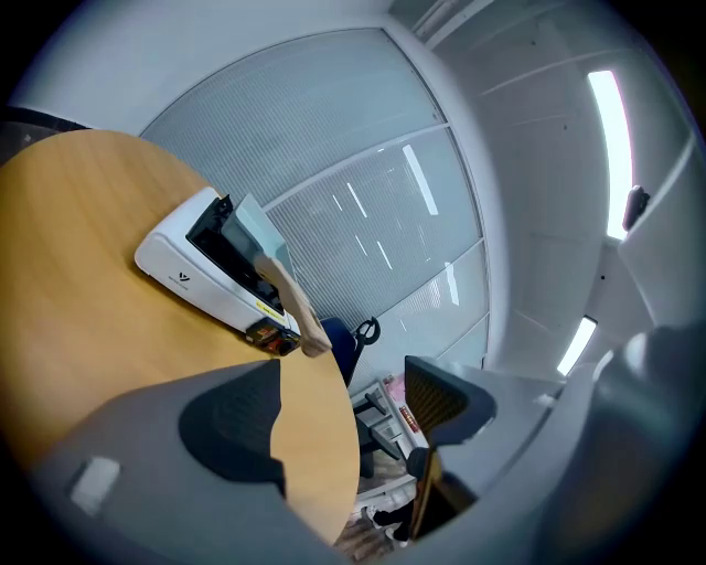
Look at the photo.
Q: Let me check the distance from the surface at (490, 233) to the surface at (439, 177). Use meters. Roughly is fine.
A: My estimate is 0.9 m.
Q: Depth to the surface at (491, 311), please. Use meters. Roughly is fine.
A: 1.8 m.
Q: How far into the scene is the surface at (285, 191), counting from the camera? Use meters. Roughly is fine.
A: 0.8 m.
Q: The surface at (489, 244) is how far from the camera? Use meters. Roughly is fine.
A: I'd say 1.4 m.
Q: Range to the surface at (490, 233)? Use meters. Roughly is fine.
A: Roughly 1.4 m.
